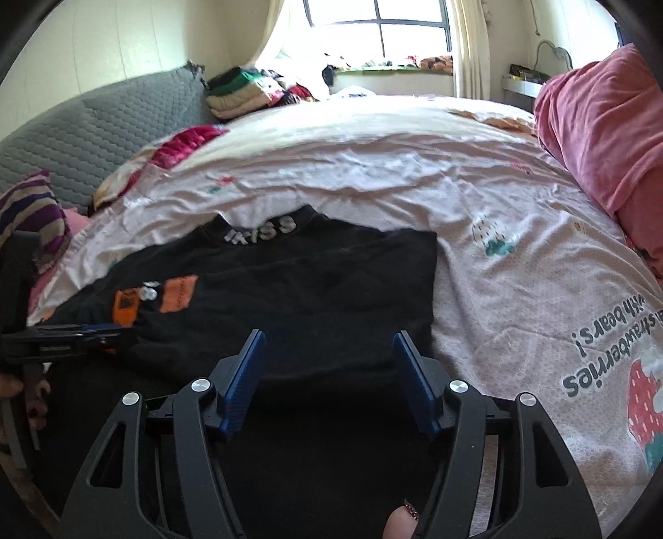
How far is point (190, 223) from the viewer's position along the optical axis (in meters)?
0.359

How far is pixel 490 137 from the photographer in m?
0.493

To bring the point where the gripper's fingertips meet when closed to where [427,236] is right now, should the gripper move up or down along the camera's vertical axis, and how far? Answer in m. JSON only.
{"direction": "up", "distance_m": 0.069}

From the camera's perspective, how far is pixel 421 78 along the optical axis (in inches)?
76.36

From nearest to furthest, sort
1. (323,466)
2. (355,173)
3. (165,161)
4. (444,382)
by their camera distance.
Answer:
(444,382) < (323,466) < (355,173) < (165,161)

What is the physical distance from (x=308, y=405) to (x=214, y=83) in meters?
2.122

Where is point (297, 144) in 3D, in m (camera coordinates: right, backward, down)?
(-0.074, -0.534, -0.296)

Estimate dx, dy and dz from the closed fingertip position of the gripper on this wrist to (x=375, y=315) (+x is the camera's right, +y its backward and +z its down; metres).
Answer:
(0.032, -0.049, -0.005)

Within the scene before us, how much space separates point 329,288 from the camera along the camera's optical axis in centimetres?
20.7

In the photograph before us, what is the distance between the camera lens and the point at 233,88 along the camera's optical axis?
139.2 centimetres

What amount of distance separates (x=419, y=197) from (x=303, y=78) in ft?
7.295

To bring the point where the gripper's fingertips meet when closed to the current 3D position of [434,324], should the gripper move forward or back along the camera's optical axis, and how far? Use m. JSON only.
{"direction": "forward", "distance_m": 0.039}

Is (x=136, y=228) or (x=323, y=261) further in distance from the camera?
(x=136, y=228)

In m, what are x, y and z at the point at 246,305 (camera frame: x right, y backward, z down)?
(-0.072, -0.210, 0.029)

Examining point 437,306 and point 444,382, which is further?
point 437,306

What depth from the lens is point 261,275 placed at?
23.7 cm

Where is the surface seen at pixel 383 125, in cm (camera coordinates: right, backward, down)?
(15.4, -63.2, -41.8)

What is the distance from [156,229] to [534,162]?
746 millimetres

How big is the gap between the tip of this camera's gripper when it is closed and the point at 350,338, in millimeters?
43

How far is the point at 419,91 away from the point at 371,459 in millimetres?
2911

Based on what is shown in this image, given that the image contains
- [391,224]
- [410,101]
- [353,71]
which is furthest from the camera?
[353,71]

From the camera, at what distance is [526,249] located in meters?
0.199

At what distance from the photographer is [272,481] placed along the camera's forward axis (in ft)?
0.330

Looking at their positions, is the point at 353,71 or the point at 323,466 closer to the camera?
the point at 323,466

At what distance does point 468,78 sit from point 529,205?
2611 millimetres

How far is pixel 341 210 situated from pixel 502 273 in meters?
0.202

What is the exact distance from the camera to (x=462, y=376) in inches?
5.08
